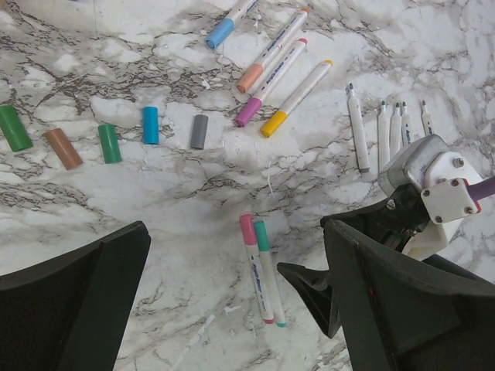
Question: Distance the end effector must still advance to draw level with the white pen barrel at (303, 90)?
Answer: 20.8 cm from the fingertips.

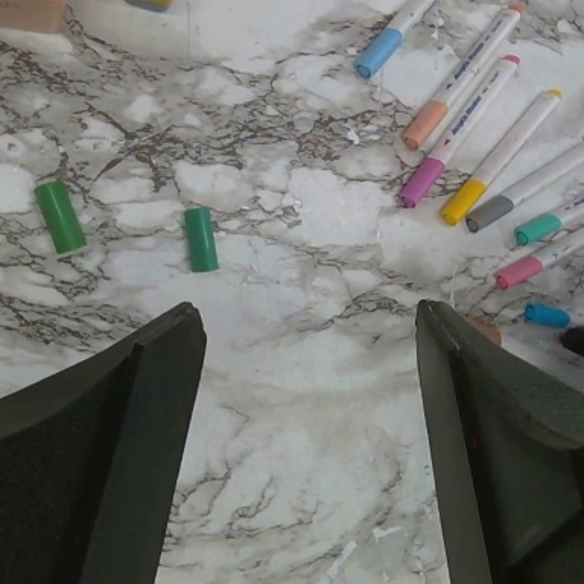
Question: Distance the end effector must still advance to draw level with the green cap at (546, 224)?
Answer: 17.1 cm from the fingertips.

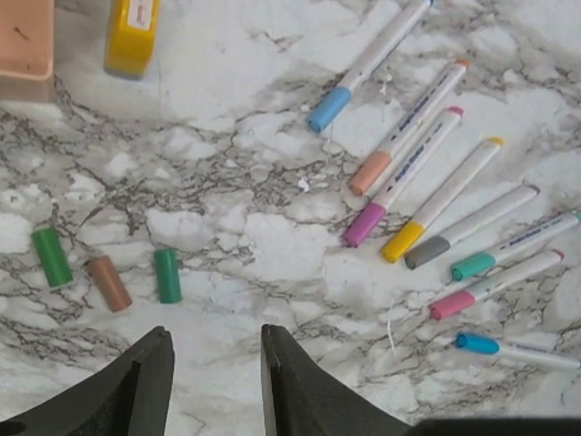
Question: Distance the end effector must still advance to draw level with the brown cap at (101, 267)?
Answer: 9.3 cm from the fingertips.

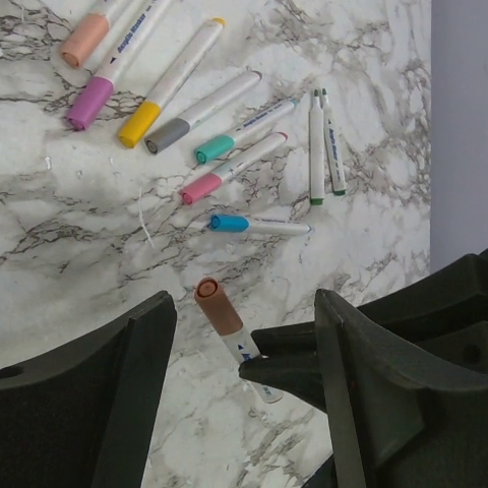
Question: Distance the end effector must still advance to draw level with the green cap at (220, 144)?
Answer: 16.3 cm from the fingertips.

